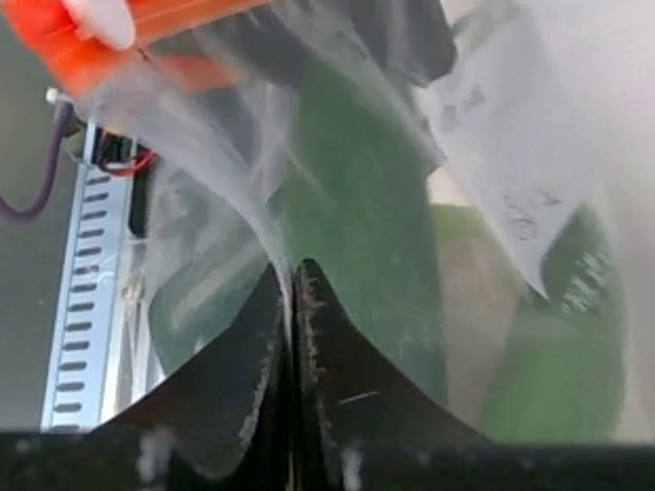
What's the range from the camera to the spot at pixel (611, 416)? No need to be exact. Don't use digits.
Thirty-two centimetres.
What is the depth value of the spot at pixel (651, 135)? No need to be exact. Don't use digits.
Thirty-five centimetres.
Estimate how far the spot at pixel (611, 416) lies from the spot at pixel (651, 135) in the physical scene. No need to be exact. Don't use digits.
Twelve centimetres.
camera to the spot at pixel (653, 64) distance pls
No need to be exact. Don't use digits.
Thirty-six centimetres.
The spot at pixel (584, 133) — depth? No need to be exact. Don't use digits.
Thirty-six centimetres.
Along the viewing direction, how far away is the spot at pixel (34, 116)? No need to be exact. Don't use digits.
Fifty-four centimetres.
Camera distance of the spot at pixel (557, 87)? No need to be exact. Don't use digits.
Thirty-eight centimetres.
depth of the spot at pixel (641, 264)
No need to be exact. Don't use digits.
Thirty-three centimetres.
